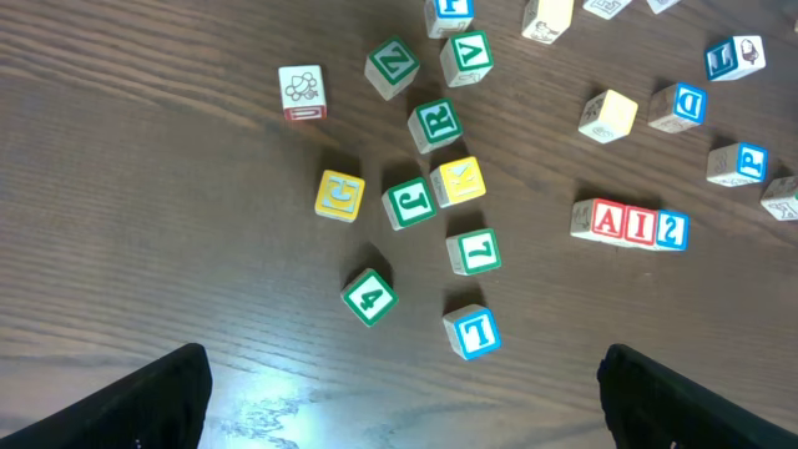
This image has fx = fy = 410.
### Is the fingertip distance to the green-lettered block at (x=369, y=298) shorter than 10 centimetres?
no

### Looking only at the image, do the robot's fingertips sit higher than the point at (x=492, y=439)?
yes

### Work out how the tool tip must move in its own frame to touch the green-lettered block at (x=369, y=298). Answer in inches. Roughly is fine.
left 1 inch; down 4 inches; forward 6 inches

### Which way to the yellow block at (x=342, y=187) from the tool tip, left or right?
left

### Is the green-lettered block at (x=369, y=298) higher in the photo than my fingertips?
yes

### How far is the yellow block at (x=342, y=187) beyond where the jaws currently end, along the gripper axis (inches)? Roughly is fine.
~8 inches

